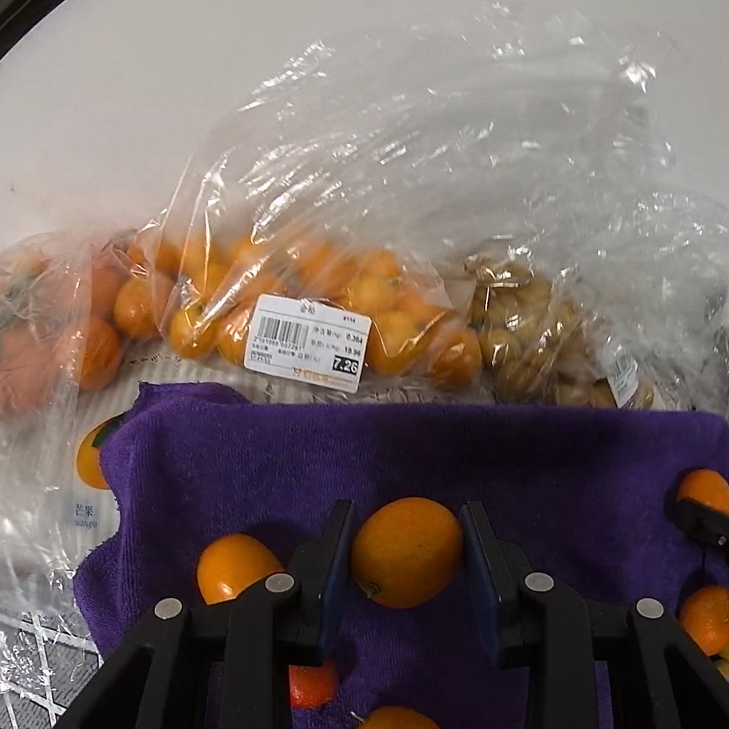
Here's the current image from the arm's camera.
- Plotting raw top-origin pixel (x, y) centers on a standard y-up chart, which point sits nearer the chart's bottom, the price label at (x=303, y=310) or the oval kumquat at (x=406, y=551)?
- the price label
- A scan reads the image's pixels row by row starting from the top. Which does it reach first, the oval kumquat at (x=406, y=551) or the price label at (x=303, y=310)?
- the price label
- If the picture stays fixed, which way must the frame move to put the purple towel at (x=475, y=456) in the centre, right or left?
- right
